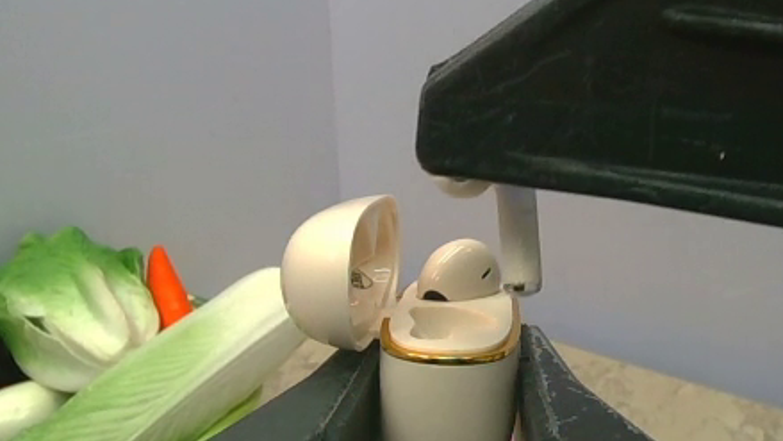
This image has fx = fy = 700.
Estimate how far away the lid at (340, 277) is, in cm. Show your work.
True span: about 2.3 cm
Edges: (340, 204), (340, 347)
Span in pixels = 347 - 204 = 143 px
Distance from the camera = focal length * true span / span in pixels = 700 * 2.3 / 143 = 11.3 cm
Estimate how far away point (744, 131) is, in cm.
9.1
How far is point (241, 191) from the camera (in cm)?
80.1
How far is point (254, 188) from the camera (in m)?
0.817
